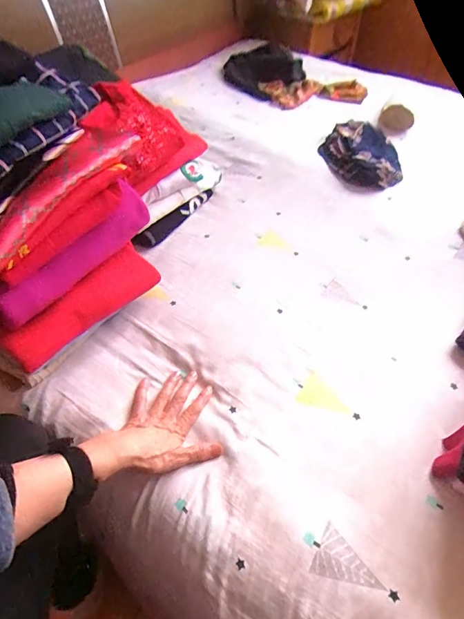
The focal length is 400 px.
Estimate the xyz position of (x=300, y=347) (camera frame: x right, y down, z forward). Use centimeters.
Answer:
(11.0, 6.1, 64.2)

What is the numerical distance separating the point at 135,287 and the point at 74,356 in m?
0.143

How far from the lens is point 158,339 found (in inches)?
25.16

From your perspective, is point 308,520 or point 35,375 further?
point 35,375

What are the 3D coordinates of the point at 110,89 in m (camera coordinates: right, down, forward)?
(-0.212, -0.385, 0.693)

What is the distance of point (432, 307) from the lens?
69.3 cm

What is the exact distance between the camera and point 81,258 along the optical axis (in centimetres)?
58.6

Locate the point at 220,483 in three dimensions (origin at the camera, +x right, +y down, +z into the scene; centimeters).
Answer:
(-1.4, 21.8, 49.8)

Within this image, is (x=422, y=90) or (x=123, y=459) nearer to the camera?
(x=123, y=459)

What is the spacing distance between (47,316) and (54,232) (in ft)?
0.384

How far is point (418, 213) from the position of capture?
2.729 feet

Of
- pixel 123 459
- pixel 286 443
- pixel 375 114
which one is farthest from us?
pixel 375 114

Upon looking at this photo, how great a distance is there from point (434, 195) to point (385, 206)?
0.423 ft

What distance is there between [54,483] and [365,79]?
56.88 inches

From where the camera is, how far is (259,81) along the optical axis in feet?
4.099

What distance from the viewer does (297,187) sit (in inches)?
35.27

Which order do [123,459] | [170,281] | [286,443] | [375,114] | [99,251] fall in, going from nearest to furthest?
[123,459]
[286,443]
[99,251]
[170,281]
[375,114]

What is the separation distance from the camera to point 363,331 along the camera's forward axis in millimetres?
661

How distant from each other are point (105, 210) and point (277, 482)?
1.441ft

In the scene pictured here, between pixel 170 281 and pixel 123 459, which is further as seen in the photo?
pixel 170 281

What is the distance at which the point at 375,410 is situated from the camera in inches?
22.28

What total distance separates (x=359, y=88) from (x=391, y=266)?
798 mm

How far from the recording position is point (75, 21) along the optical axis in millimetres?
988
